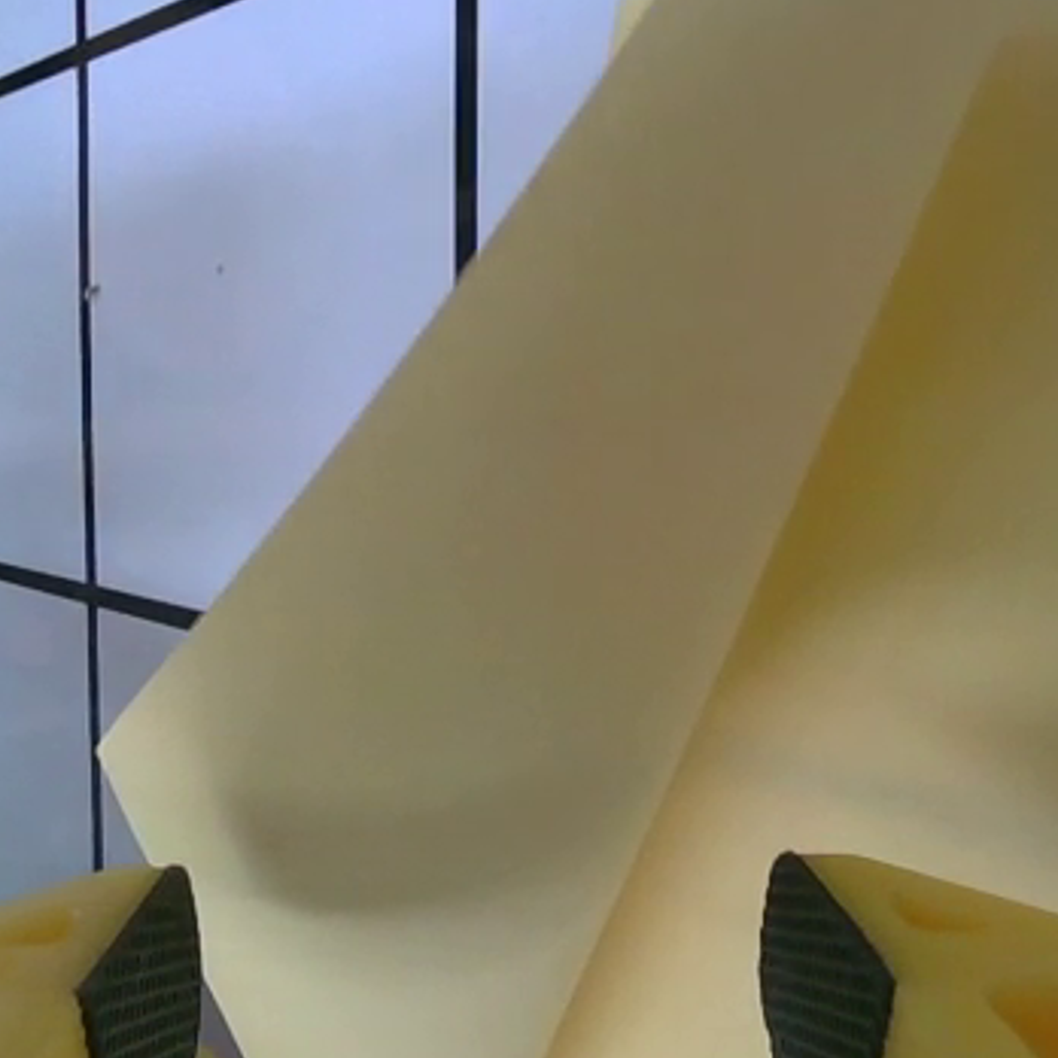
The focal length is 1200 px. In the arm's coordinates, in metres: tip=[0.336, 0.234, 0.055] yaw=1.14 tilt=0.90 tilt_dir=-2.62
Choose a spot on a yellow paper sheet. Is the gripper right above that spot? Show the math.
Yellow paper sheet: at (405, 755)
Spot straight below the gripper: (782, 814)
Offset right in the picture ~ -0.004 m
Offset up in the picture ~ 0.014 m
Picture right, in the arm's axes = (cos(yaw), sin(yaw)) = (cos(1.14), sin(1.14)) = (0.418, 0.909)
Picture up, in the arm's axes = (-sin(yaw), cos(yaw)) = (-0.909, 0.418)
Move = offset right * picture right + offset up * picture up = -0.004 * (0.418, 0.909) + 0.014 * (-0.909, 0.418) = (-0.014, 0.002) m
Goal = tip + move = (0.336, 0.234) + (-0.014, 0.002) = (0.322, 0.236) m
Distance to move = sqrt((-0.014)**2 + 0.002**2) = 0.014 m
Lined up (within 0.02 m)? 0.014 < 0.02, so yes
